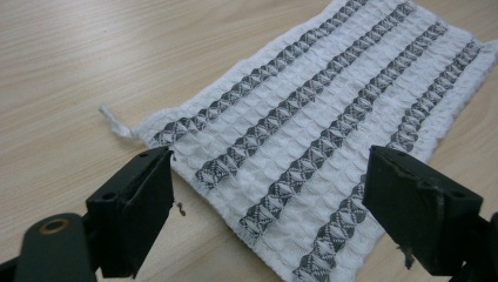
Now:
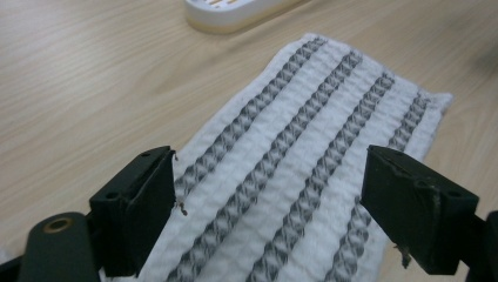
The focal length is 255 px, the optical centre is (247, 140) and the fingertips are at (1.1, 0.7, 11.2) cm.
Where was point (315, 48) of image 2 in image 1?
out of view
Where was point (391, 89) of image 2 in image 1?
[444, 35]
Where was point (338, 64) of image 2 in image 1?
[392, 11]
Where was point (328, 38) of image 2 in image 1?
out of view
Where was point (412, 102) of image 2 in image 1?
[465, 46]
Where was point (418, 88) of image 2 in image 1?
[472, 37]
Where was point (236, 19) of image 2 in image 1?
out of view
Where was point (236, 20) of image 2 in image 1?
out of view
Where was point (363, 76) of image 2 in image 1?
[416, 23]
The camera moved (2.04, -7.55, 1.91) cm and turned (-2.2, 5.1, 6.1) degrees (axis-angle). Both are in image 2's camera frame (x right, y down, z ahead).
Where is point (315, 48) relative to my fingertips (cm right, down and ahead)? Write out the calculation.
In image 1: out of view, so can't triangulate
Depth ≈ 22.8 cm
Right of the camera = (x - centre x) · depth / focal length = (315 - 247) · 22.8 / 255 = 6.1 cm
Down from the camera = (y - centre y) · depth / focal length = (48 - 140) · 22.8 / 255 = -8.2 cm
From the fingertips = (right, down, depth) - fingertips = (6.1, -8.2, 22.8) - (1.1, 0.7, 11.2) = (5.0, -8.9, 11.6) cm
Between the fingers? no
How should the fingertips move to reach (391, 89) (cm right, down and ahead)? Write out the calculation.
In image 1: (444, 35)
Lens distortion: small
Without the rotation = (444, 35) rotated by (2.2, -5.1, -6.1) degrees = (401, 12)
Parallax in y = 12 - 89 = -77 px
Pixels from centre = 12 - 140 = -128 px
Depth = (focal length · move down - pixels from centre · move ahead) / parallax = (255 · (-7.55) - (-128) · 1.91) / (-77) = (-1925.25 - (-244.48)) / (-77) = -1680.77 / (-77) = 21.8 cm
Right of the camera = (x - centre x) · depth / focal length = (391 - 247) · 21.8 / 255 = 12.3 cm
Down from the camera = (y - centre y) · depth / focal length = (89 - 140) · 21.8 / 255 = -4.4 cm
From the fingertips = (right, down, depth) - fingertips = (12.3, -4.4, 21.8) - (1.1, 0.7, 11.2) = (11.2, -5.1, 10.6) cm
Between the fingers? no
